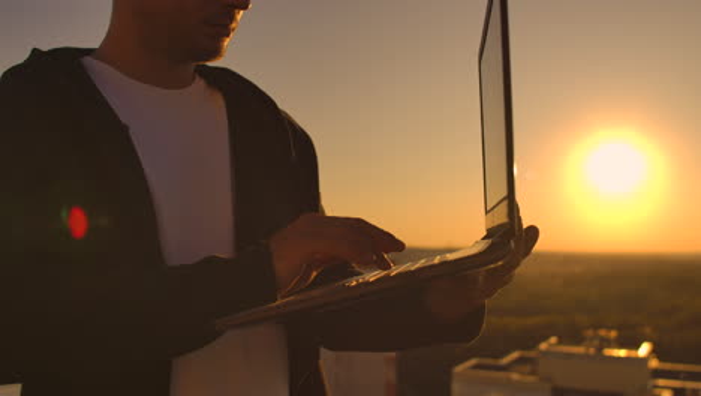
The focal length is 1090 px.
Tell me the distance from the camera to the laptop keyboard.
[1] 956 millimeters [2] 1916 millimeters
=> 1
